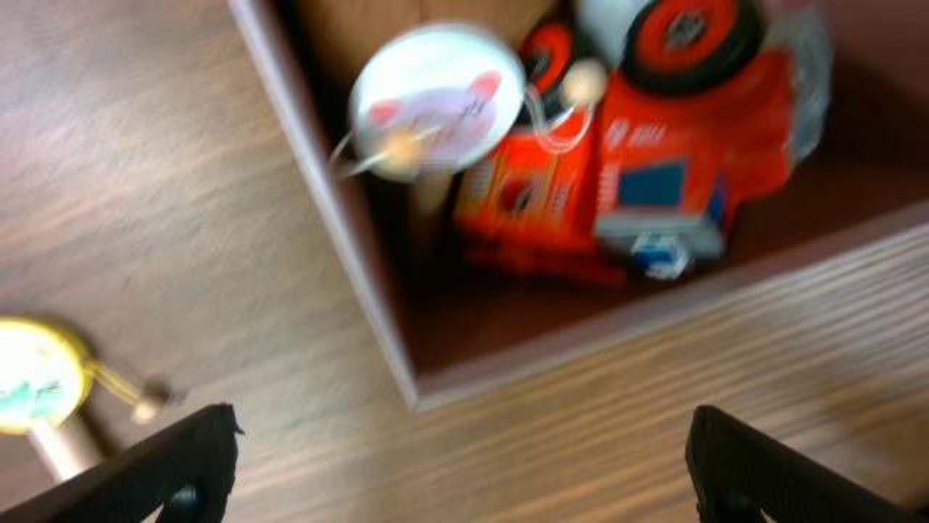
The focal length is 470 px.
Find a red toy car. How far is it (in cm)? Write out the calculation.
Pixel: (630, 198)
Opposite edges: (528, 272), (774, 48)
Apparent size = sqrt((774 - 528)^2 + (272 - 48)^2) = 333 px
Actual size: about 9.0 cm
Depth = focal length * actual size / apparent size = 470 * 9.0 / 333 = 12.7 cm
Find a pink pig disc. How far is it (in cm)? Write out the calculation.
Pixel: (440, 82)
Opposite edges: (354, 86), (522, 103)
Apparent size = sqrt((522 - 354)^2 + (103 - 86)^2) = 169 px
Actual size: about 4.6 cm
Depth = focal length * actual size / apparent size = 470 * 4.6 / 169 = 12.8 cm
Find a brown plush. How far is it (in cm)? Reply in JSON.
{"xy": [353, 26], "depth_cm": 11.5}
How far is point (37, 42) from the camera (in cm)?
16.9
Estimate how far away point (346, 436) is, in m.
0.238
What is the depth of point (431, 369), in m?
0.133
